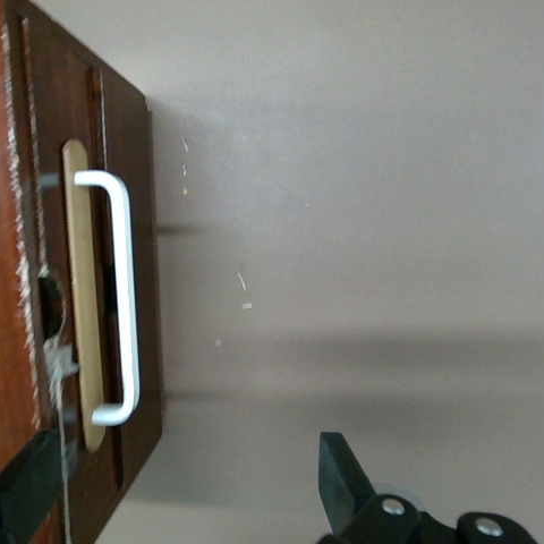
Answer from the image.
Prompt: What is the distance that the fingertips are from the white handle, in centimetres? Roughly is fine. Return JSON.
Response: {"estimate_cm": 14}

